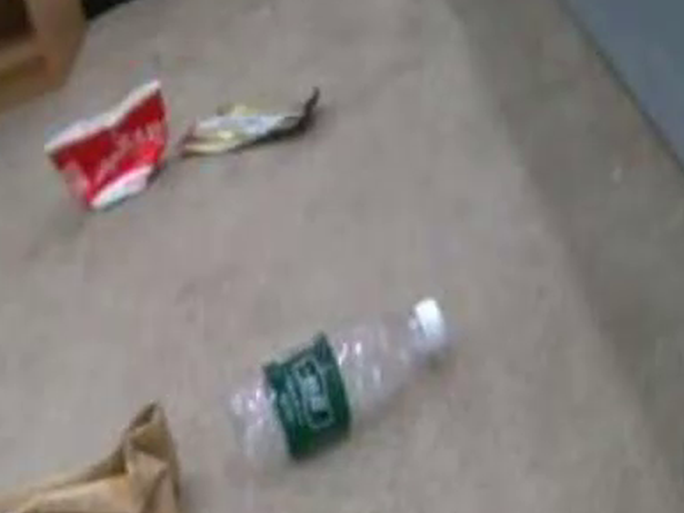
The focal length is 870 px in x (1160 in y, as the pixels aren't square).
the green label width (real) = 5.2 centimetres
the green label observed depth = 64.9 centimetres
